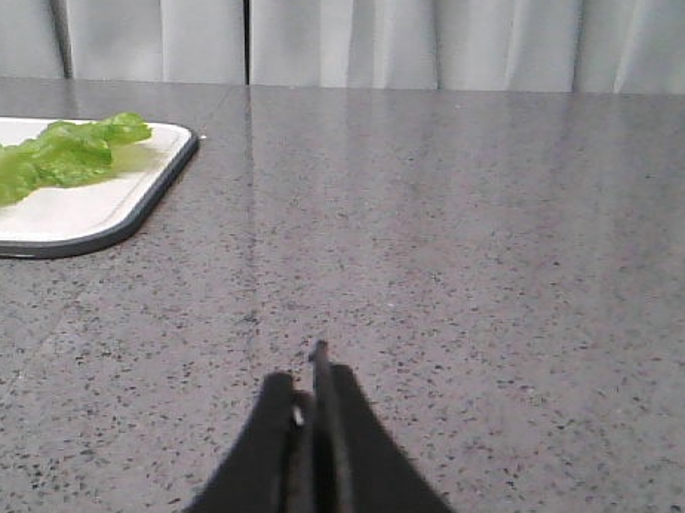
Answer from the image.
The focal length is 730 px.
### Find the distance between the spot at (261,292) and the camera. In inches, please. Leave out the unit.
13.8

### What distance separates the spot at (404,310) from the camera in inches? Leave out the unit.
13.4

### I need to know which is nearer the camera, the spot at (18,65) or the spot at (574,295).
spot at (574,295)

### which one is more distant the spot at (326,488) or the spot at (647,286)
spot at (647,286)

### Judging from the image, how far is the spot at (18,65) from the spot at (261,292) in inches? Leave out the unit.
22.0

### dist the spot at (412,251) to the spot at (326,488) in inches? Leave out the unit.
12.5

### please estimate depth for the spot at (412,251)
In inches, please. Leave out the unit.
15.8

